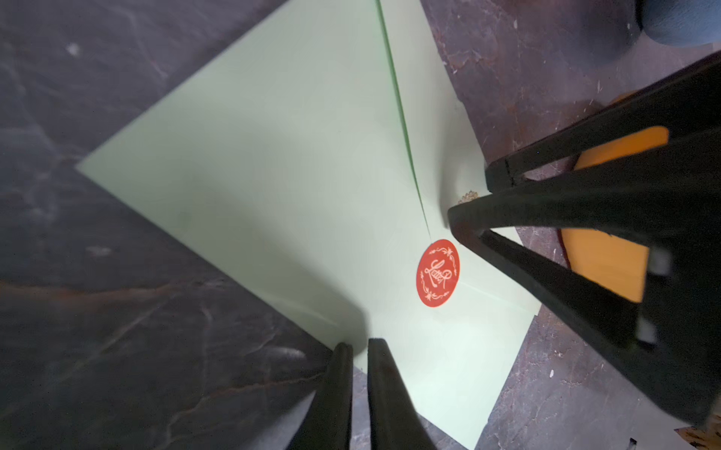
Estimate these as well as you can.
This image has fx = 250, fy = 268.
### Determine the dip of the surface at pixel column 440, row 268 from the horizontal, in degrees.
1

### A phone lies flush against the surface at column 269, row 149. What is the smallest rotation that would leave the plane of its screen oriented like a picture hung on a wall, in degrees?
89

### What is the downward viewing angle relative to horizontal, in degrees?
57

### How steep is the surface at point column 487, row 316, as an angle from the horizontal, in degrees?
0

